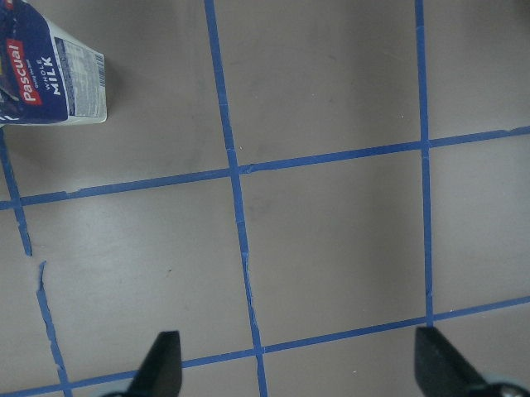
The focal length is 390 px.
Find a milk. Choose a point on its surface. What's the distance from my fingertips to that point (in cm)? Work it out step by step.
Where the fingertips would meet: pixel (294, 337), depth ≈ 16.0 cm
Milk: pixel (55, 80), depth ≈ 29.9 cm
Ahead = object depth - fingertip depth = 29.9 - 16.0 = 13.9 cm
Right of the fingertips ≈ -17.6 cm
Down from the fingertips ≈ -15.0 cm
Total distance = √(ahead² + right² + down²) = √(13.9² + (-17.6)² + (-15.0)²) = 27.0 cm
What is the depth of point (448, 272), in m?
0.518
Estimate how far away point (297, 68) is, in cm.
43.8
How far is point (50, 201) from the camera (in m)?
0.435
